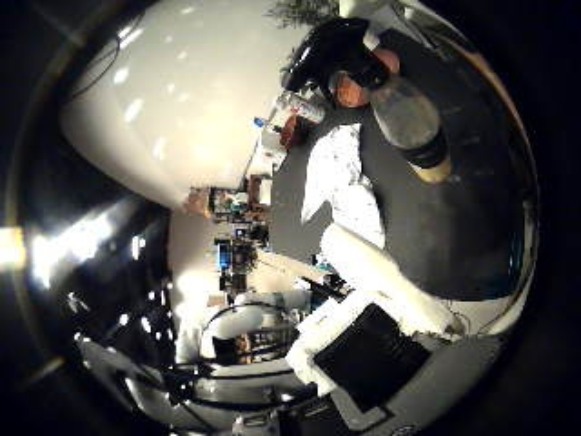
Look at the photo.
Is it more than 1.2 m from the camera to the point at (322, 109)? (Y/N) N
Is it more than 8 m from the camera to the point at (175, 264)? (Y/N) N
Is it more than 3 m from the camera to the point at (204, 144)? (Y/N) N
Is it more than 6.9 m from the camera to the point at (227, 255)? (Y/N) N
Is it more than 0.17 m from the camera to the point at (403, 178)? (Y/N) Y
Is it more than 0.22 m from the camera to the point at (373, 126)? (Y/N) Y
